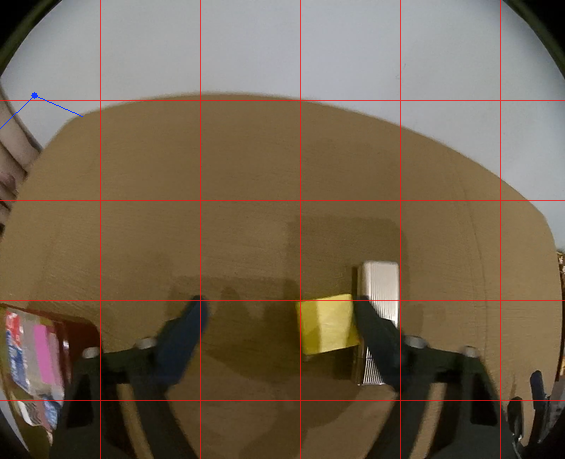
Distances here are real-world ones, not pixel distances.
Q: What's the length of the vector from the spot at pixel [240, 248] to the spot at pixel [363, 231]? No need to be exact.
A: Somewhere around 102mm.
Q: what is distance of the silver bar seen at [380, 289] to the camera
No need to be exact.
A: Somewhere near 137mm.
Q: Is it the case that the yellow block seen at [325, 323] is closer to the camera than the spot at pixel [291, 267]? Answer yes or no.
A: yes
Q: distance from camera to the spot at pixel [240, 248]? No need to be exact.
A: The spot at pixel [240, 248] sits about 163mm away.
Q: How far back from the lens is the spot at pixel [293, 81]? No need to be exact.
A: It's roughly 236mm from the lens.
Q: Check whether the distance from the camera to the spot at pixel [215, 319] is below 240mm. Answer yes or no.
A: yes
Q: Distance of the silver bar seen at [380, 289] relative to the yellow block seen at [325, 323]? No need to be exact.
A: Close to 49mm.
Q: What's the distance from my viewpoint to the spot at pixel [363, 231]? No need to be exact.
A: Its depth is about 176mm.
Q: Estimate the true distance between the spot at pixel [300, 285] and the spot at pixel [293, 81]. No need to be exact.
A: Somewhere around 258mm.
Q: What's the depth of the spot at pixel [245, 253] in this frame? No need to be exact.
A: About 161mm.
